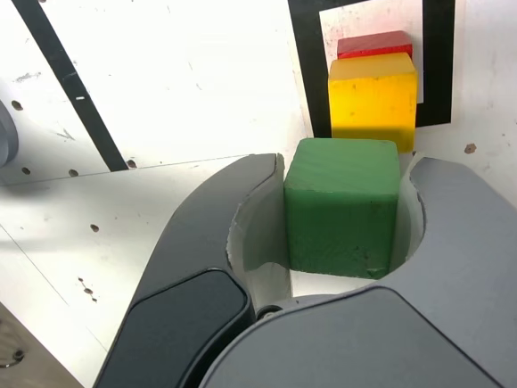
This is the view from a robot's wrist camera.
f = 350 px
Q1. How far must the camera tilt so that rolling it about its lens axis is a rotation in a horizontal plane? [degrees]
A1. 37

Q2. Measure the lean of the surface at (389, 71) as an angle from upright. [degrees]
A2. 3

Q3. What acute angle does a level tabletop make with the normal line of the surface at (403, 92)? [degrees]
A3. 84

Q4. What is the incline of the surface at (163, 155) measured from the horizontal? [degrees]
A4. 0

